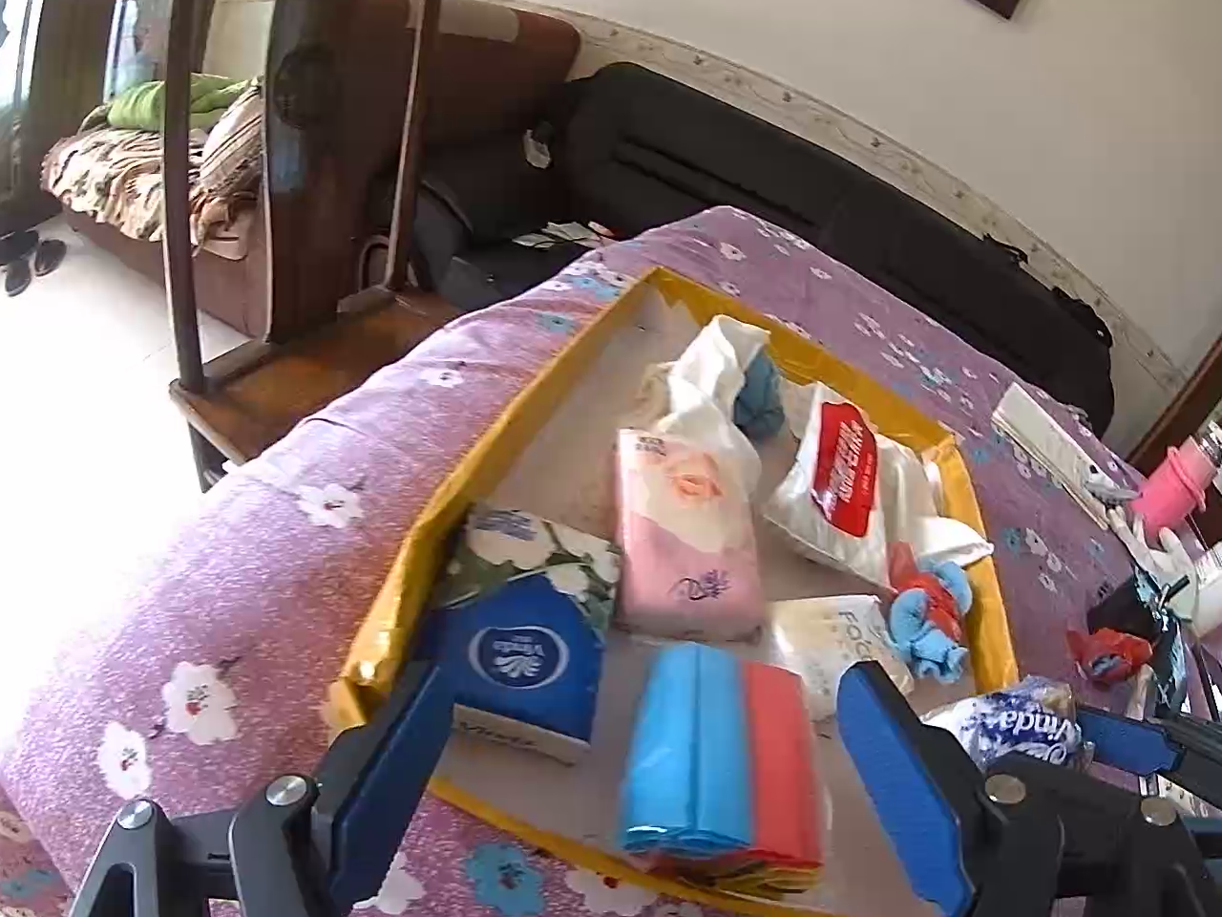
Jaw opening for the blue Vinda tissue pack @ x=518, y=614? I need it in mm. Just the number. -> 52
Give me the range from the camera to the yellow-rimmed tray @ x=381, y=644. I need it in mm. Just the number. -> 126
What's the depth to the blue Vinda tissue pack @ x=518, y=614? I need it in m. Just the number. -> 0.165
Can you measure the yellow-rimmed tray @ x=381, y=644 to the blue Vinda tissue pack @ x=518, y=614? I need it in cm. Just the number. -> 4.6
